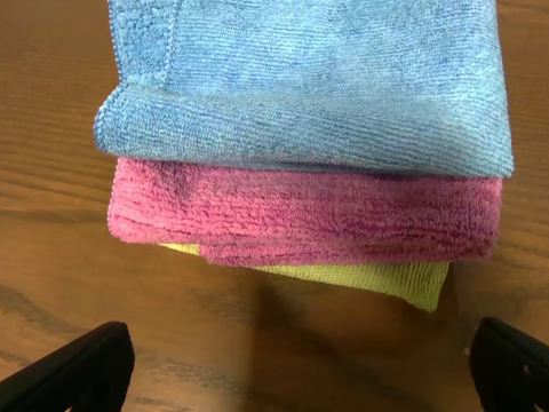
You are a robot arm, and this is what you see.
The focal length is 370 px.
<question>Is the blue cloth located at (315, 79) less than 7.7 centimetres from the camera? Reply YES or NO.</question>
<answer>NO</answer>
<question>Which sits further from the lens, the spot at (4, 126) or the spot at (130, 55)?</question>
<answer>the spot at (4, 126)</answer>
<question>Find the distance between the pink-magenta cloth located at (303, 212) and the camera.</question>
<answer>14.3 centimetres</answer>
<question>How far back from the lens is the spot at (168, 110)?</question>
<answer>12.7 centimetres</answer>
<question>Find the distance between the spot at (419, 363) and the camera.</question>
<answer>16.2 centimetres</answer>
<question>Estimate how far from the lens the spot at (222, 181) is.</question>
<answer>14.8 centimetres</answer>
